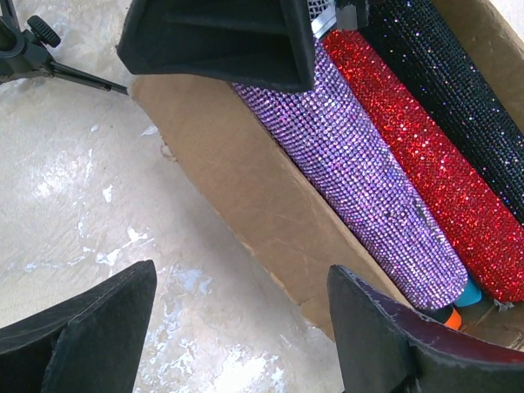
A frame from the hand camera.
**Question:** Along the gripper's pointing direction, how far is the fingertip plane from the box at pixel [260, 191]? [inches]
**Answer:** about 2.1 inches

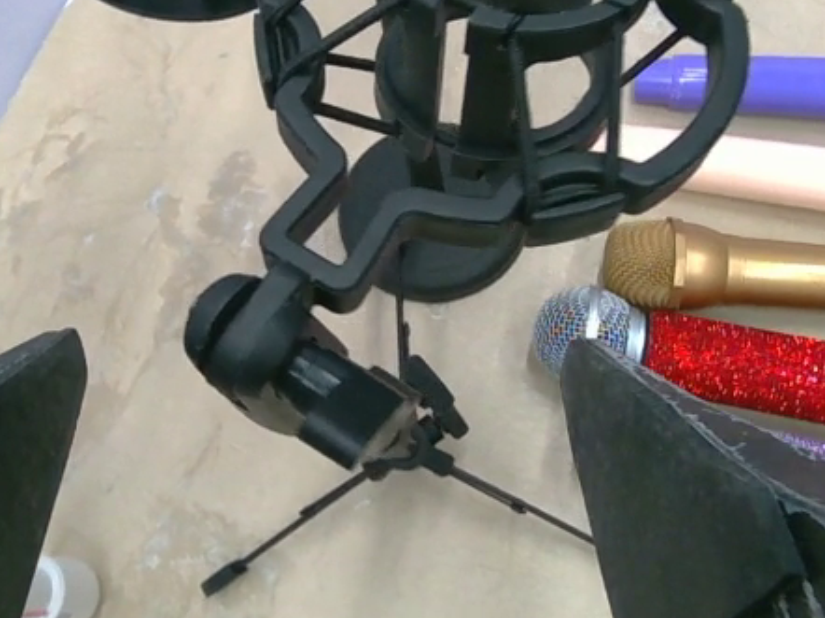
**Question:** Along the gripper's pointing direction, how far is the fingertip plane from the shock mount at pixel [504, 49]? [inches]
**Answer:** about 1.2 inches

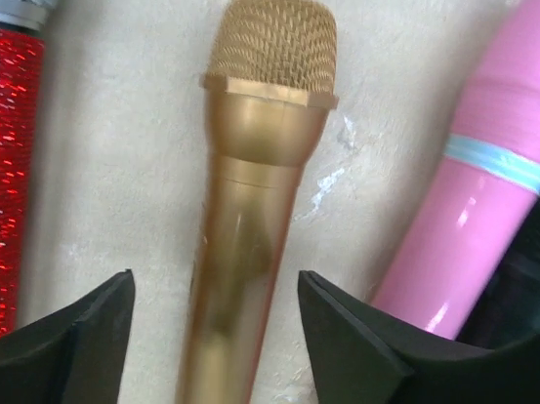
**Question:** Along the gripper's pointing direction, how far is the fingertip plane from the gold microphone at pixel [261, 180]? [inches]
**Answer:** about 0.8 inches

